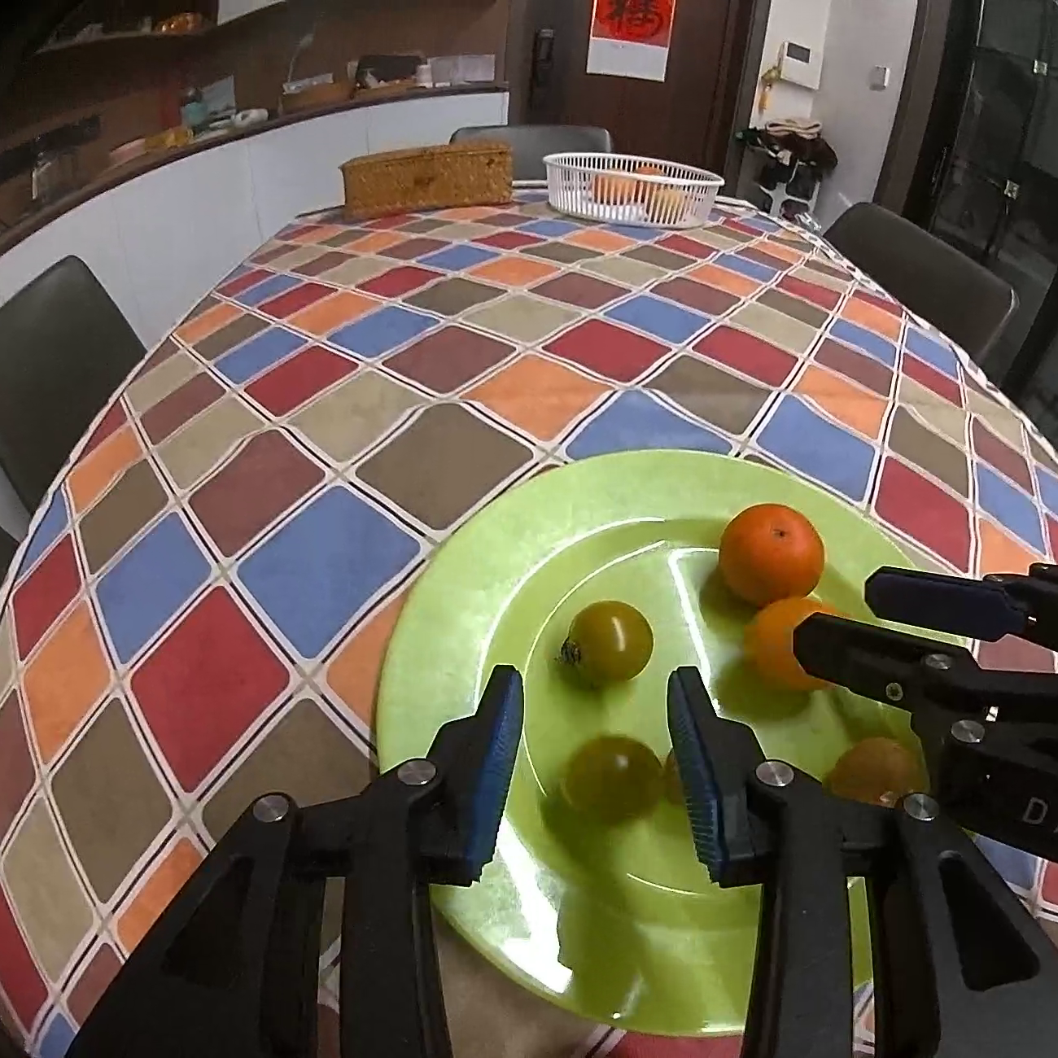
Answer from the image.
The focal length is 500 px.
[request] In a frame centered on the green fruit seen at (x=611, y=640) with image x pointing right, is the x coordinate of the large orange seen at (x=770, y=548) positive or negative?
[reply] positive
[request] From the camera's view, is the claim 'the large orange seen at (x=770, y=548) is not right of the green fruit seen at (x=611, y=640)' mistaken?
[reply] yes
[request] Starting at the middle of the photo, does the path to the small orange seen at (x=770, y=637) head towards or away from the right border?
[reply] towards
